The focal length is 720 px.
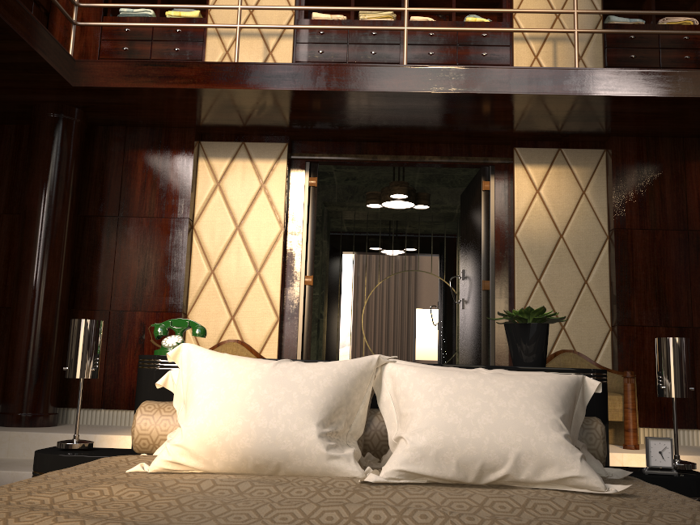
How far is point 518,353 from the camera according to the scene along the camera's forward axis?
2.39 metres

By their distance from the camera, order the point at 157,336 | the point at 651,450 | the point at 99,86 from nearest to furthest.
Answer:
the point at 651,450 → the point at 157,336 → the point at 99,86

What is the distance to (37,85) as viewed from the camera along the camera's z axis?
13.5 feet

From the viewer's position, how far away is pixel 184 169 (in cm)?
468

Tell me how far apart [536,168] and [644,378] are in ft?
4.84

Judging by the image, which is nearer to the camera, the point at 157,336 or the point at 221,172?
the point at 157,336

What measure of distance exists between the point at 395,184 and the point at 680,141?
1939 millimetres

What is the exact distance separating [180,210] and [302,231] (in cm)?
81

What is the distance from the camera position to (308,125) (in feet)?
15.1

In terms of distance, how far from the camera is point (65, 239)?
433cm

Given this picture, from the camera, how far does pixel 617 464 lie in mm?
3653

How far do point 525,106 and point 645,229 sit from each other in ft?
3.75

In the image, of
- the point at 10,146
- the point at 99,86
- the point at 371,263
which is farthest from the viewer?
the point at 371,263

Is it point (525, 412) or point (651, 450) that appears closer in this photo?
point (525, 412)

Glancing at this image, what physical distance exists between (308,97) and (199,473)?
2913mm

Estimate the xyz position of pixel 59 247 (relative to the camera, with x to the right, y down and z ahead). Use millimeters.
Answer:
(-1734, -87, 4295)

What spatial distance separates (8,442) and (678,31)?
170 inches

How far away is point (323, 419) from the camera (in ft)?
5.20

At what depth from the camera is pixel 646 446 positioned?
2.04m

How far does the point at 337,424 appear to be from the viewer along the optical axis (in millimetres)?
1625

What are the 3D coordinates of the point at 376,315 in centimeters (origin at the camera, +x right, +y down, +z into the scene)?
(24, 48, 649)

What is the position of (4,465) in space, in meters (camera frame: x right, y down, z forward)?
(-1.67, 0.98, 3.50)

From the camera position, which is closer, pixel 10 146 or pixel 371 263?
pixel 10 146
